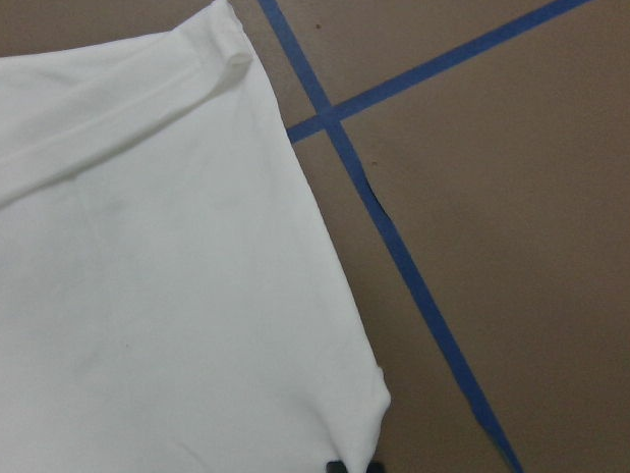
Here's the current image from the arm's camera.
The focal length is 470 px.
The range from the camera to the spot at (255,333) is 25.0 centimetres.
Along the camera's viewing axis, the spot at (527,295) is 26.2 centimetres out.
The real-world distance between the spot at (255,333) and the spot at (32,205) is approximately 15.0 centimetres.
The spot at (278,157) sits 26.2 centimetres from the camera.
